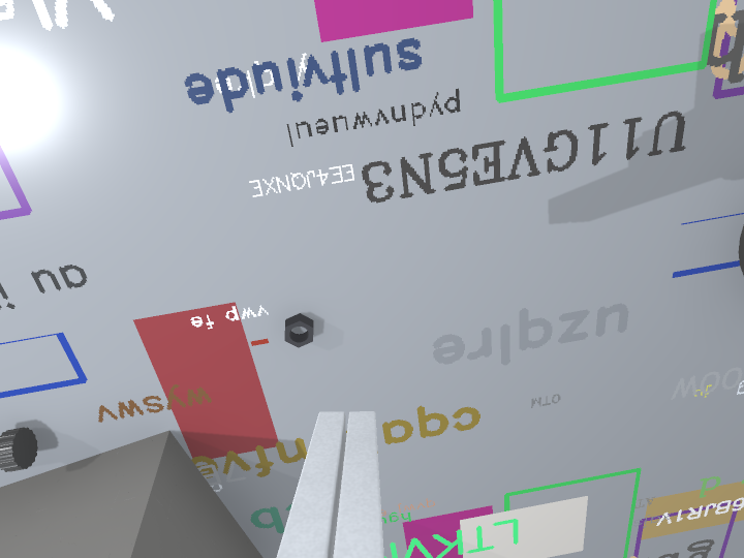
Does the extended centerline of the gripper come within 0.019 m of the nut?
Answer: nope
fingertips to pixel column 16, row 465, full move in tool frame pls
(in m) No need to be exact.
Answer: left: 0.16 m; down: 0.08 m; forward: 0.09 m
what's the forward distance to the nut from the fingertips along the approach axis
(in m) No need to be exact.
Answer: roughly 0.11 m
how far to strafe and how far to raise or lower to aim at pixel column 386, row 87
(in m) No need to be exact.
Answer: right: 0.01 m; up: 0.08 m
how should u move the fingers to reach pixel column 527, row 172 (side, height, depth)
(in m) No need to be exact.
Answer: right: 0.07 m; up: 0.05 m; forward: 0.11 m
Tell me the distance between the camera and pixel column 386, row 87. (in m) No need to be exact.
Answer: roughly 0.20 m
